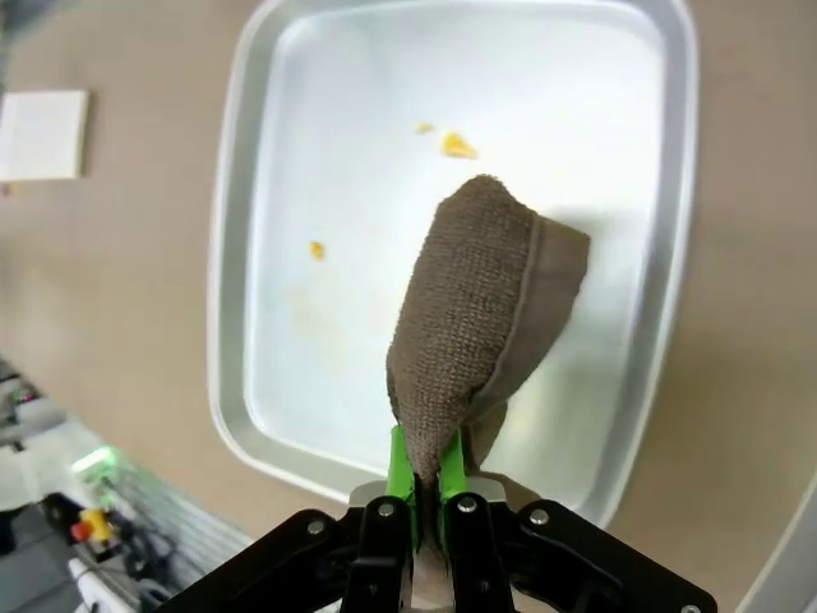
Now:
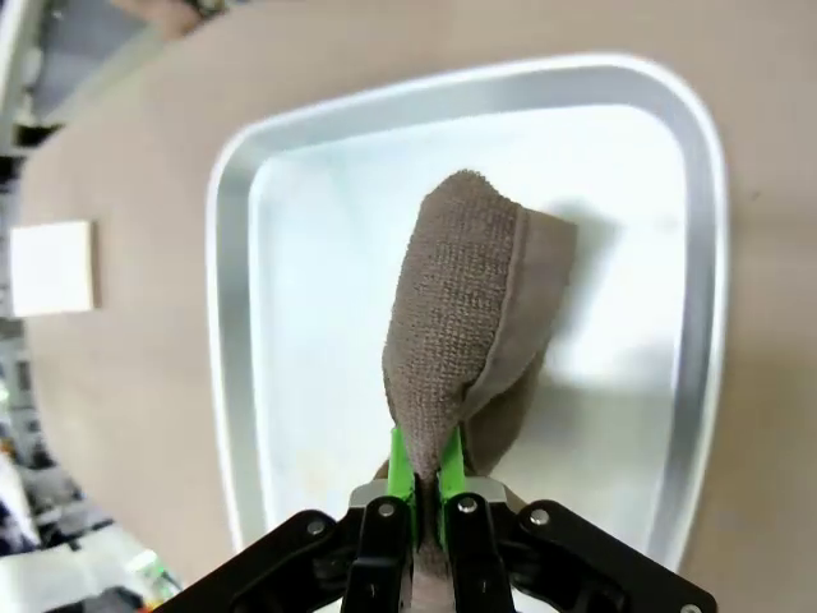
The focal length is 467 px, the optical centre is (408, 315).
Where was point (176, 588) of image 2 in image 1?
[118, 496]
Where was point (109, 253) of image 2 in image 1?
[103, 121]
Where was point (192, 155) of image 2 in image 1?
[215, 22]
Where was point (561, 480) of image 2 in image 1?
hidden
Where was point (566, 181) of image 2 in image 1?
[569, 53]
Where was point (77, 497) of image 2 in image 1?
[14, 420]
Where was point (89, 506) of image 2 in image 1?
[26, 429]
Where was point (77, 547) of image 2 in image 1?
[22, 447]
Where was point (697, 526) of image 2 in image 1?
[671, 356]
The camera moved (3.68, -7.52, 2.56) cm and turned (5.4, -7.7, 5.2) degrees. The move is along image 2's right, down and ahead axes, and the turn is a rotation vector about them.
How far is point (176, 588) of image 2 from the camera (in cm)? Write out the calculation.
In image 1: (118, 496)
Lens distortion: too large to triangulate
Depth ~ 73.6 cm
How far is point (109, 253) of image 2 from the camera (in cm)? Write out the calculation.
In image 1: (103, 121)
Lens distortion: too large to triangulate
Depth ~ 44.0 cm
